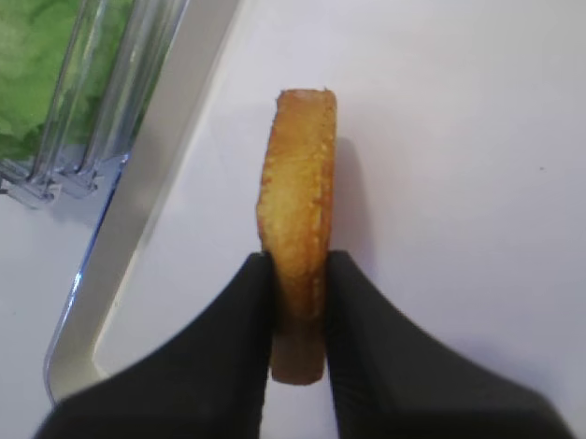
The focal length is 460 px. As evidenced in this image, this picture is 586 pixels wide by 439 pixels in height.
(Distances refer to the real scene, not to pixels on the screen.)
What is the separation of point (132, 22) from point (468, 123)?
135 millimetres

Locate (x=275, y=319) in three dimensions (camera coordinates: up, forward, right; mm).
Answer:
(-26, 118, -5)

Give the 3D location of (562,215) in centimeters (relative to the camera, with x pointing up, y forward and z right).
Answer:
(0.2, 18.0, 10.5)

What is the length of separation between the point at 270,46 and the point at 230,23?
0.86 inches

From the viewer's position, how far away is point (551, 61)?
0.17 m

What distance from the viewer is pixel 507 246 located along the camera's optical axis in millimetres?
189

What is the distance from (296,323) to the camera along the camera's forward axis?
4.69 inches

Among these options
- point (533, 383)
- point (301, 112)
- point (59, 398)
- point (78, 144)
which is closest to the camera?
point (301, 112)

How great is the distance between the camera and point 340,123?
198 mm

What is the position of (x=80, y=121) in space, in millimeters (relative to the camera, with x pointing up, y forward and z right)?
(36, 170, -79)

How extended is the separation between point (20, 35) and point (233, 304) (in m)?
0.16

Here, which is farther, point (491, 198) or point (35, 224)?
point (35, 224)

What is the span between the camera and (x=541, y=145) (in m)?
0.18

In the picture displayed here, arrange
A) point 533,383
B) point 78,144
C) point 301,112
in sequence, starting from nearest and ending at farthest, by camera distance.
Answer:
1. point 301,112
2. point 78,144
3. point 533,383

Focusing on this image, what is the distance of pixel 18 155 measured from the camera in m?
0.16

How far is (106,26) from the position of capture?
0.519ft

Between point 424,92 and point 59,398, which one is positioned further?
point 59,398

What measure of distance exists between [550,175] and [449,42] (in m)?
0.07

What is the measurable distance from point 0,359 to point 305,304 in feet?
0.86

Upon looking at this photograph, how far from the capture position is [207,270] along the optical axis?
0.23 meters

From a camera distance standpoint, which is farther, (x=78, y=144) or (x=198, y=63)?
(x=198, y=63)

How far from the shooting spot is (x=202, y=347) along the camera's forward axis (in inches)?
2.93

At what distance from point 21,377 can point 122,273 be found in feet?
0.37
